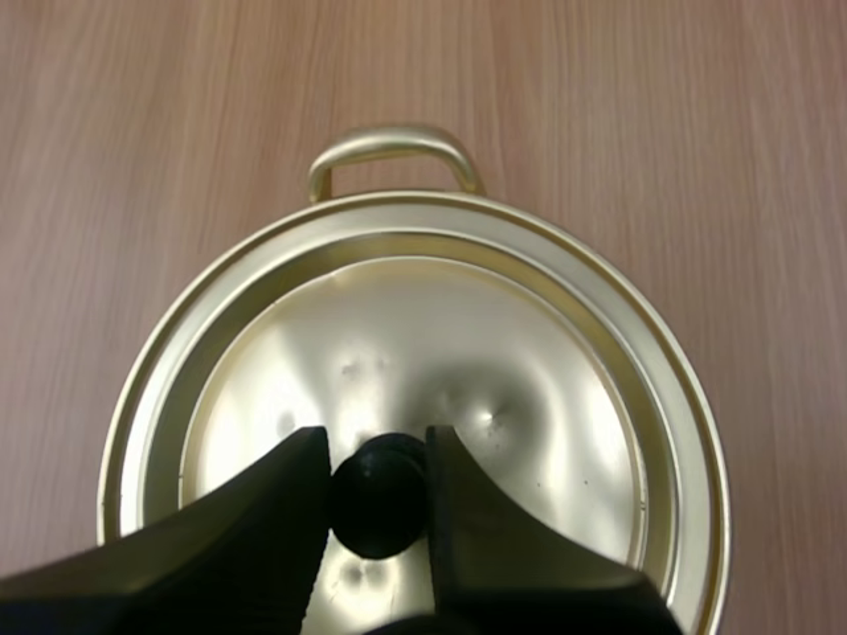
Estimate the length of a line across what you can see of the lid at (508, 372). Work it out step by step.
Actual span: about 14.6 cm
Edges: (164, 318), (706, 403)
Span in the image = sqrt((706 - 164)^2 + (403 - 318)^2) = 549 px
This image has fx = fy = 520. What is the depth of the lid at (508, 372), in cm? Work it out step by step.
Depth = focal length * actual span / span in the image = 520 * 14.6 / 549 = 13.8 cm
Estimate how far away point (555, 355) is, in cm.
14.0
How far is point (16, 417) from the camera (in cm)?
23.9
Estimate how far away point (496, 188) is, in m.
0.231
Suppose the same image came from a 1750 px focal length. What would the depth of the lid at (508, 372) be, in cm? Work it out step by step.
Depth = focal length * actual span / span in the image = 1750 * 14.6 / 549 = 46.5 cm
